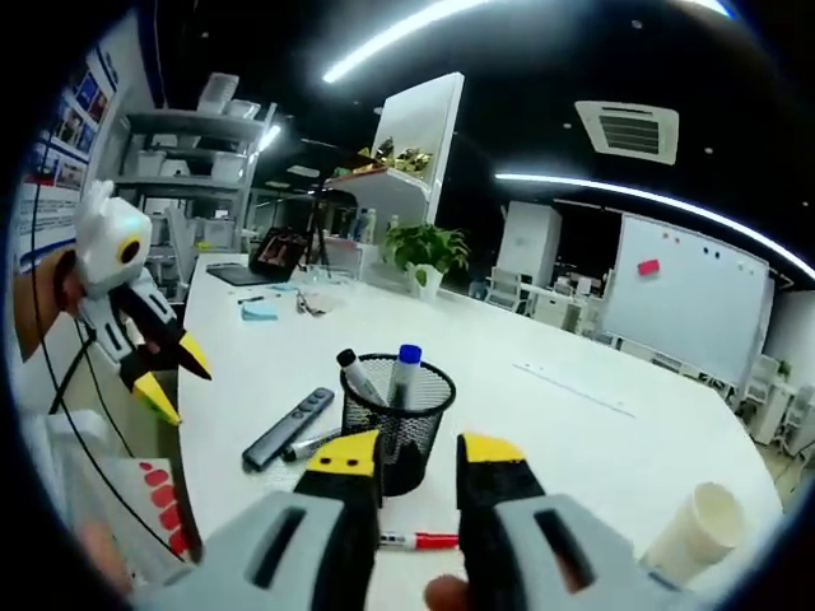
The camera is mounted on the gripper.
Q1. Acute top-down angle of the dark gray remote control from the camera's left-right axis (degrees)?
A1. 75°

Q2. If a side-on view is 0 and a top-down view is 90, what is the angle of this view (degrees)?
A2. 13°

